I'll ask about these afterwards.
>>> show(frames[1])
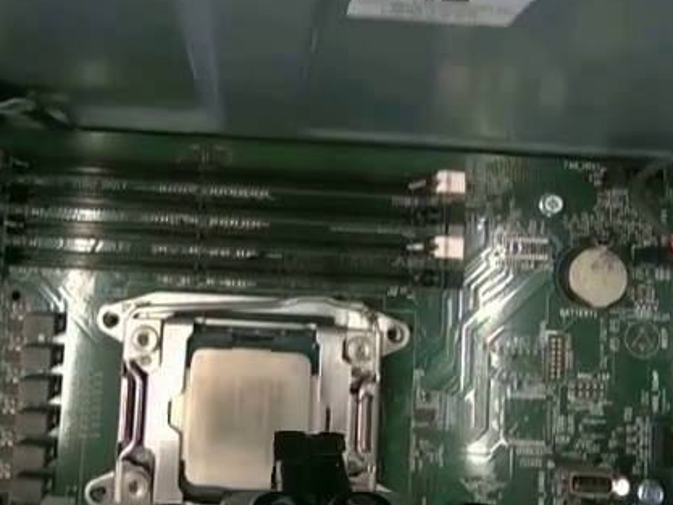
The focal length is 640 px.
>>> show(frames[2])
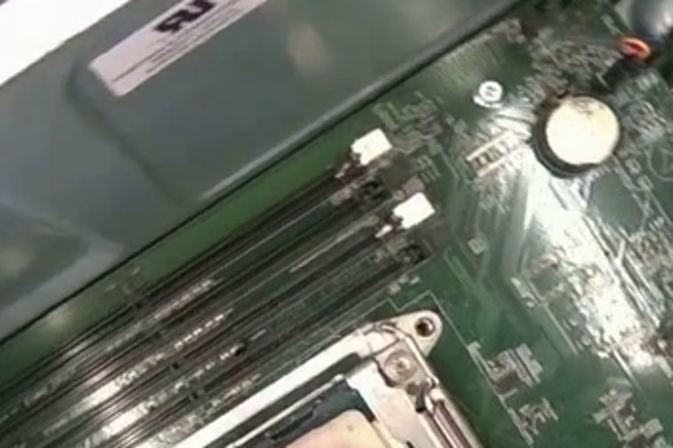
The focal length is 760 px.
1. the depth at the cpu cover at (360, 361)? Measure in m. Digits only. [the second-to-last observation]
0.206
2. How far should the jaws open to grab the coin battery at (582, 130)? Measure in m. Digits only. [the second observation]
0.024
